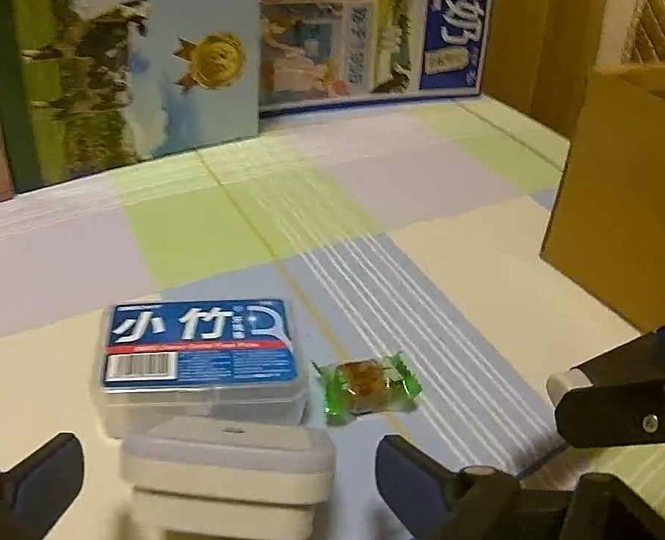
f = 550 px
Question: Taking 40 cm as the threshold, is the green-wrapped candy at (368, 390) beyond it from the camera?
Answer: no

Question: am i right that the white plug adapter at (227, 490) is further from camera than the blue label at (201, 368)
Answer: no

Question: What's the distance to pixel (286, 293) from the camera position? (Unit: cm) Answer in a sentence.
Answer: The camera sees pixel (286, 293) at a depth of 29 cm.

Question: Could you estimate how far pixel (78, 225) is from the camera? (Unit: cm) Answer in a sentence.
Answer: Pixel (78, 225) appears at a camera distance of 32 cm.

